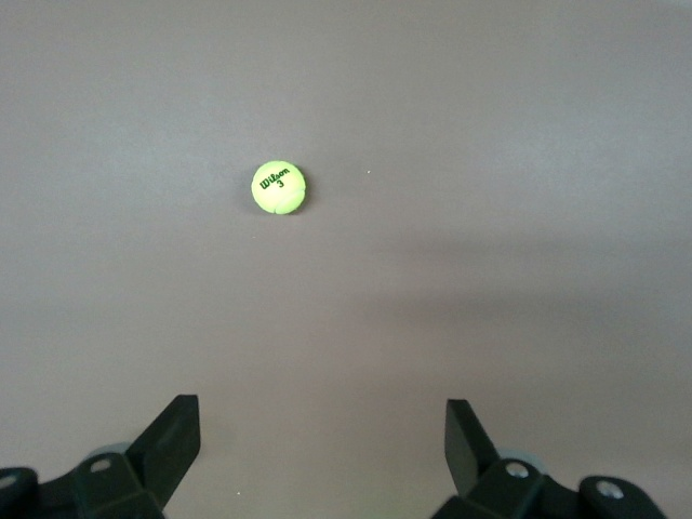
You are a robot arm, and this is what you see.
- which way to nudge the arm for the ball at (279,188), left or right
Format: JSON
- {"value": "left"}
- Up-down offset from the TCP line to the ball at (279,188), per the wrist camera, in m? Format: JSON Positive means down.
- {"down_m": -0.124}
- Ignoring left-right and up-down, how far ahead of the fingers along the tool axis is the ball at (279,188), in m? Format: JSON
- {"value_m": 0.369}
